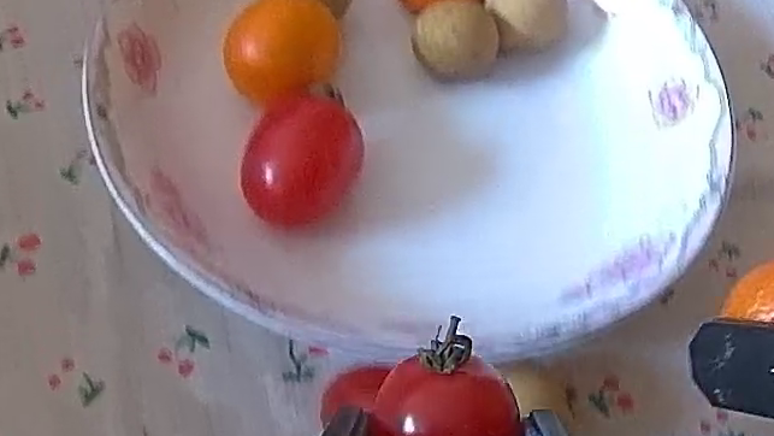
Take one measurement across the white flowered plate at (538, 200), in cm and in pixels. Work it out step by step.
Real span ≈ 18.3 cm
Edge pixels: (83, 85), (732, 143)
Span in pixels = √((732 − 83)² + (143 − 85)²) = 652 px
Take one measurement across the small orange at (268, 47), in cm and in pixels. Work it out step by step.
Real span ≈ 3.5 cm
Edge pixels: (224, 64), (337, 22)
Span in pixels = √((337 − 224)² + (64 − 22)²) = 121 px
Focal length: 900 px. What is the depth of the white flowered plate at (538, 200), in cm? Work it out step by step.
Distance from the camera = focal length × real span ÷ span in pixels = 900 × 18.3 ÷ 652 = 25.3 cm
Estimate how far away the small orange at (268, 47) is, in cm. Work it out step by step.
Distance from the camera = focal length × real span ÷ span in pixels = 900 × 3.5 ÷ 121 = 26.0 cm
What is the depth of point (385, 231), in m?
0.252
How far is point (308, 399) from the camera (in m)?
0.227
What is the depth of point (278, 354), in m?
0.232
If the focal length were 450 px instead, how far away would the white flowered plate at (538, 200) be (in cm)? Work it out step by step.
Distance from the camera = focal length × real span ÷ span in pixels = 450 × 18.3 ÷ 652 = 12.6 cm
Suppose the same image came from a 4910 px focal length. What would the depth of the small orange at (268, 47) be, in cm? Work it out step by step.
Distance from the camera = focal length × real span ÷ span in pixels = 4910 × 3.5 ÷ 121 = 142.0 cm
